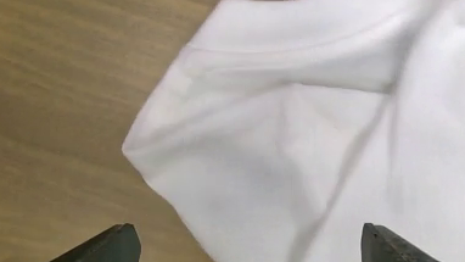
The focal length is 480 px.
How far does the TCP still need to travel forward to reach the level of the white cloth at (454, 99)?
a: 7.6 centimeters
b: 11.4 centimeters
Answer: a
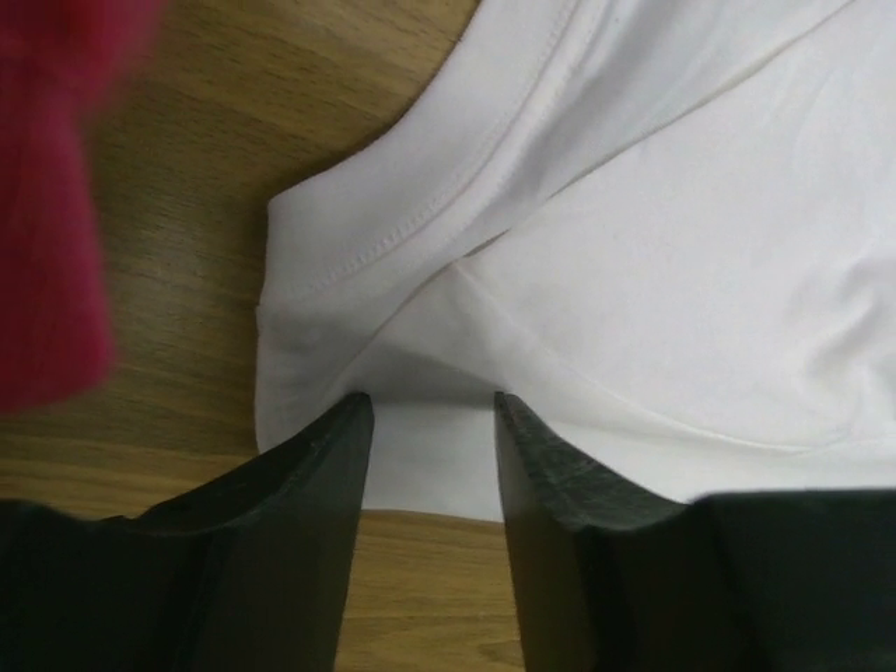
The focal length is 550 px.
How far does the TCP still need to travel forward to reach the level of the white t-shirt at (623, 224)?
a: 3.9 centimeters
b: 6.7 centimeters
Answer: a
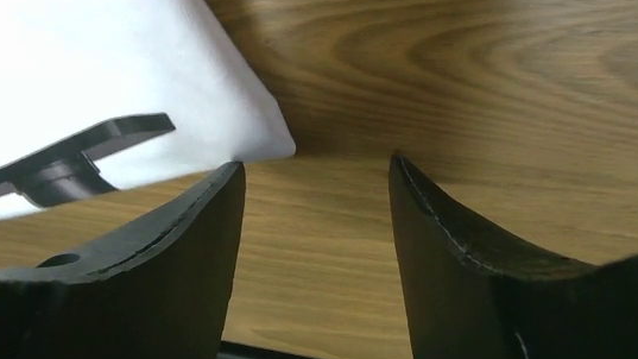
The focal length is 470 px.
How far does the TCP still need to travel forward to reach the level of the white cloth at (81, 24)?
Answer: 1.9 centimeters.
